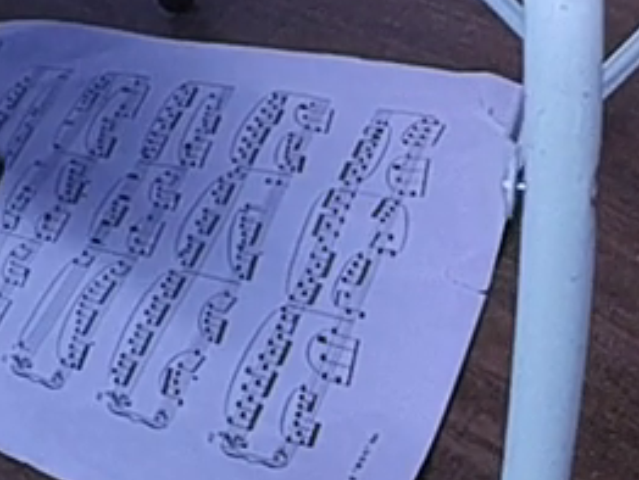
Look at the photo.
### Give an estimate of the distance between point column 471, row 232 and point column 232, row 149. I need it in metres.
Approx. 0.105 metres.

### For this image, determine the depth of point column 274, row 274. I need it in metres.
Approx. 0.295 metres.

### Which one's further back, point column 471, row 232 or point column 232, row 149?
Point column 232, row 149.

